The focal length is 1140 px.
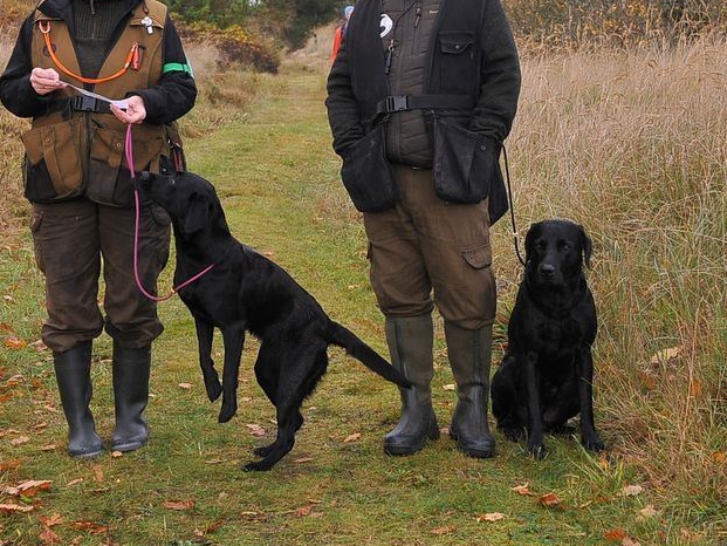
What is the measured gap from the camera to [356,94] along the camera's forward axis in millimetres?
4622

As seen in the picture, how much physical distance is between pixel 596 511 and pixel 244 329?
148cm

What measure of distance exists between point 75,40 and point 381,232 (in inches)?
57.7

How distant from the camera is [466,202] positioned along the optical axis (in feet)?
14.4

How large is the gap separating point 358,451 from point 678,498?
4.59 feet

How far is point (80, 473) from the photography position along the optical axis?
4.55 metres

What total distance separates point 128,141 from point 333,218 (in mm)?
5372

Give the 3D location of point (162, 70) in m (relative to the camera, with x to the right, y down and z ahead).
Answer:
(-0.82, -0.82, 4.59)

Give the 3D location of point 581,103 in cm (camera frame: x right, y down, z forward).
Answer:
(155, -121, 819)

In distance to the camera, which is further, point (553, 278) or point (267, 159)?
point (267, 159)

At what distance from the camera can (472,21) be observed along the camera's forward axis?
4330 millimetres

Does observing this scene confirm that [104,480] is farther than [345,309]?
No

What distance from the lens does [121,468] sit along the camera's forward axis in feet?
15.1

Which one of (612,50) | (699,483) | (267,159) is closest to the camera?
(699,483)

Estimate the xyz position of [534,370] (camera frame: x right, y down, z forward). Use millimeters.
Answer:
(669, 380, 4558)

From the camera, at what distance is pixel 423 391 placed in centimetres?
479

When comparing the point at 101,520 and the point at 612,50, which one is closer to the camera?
the point at 101,520

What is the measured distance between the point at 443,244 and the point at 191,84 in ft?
4.06

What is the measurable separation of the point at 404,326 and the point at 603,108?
3394 mm

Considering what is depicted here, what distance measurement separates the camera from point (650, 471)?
164 inches

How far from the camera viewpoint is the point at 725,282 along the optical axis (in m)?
4.87

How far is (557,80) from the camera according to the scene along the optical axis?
9.18 metres

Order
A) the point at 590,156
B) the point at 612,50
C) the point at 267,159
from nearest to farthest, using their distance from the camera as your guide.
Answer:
the point at 590,156, the point at 612,50, the point at 267,159
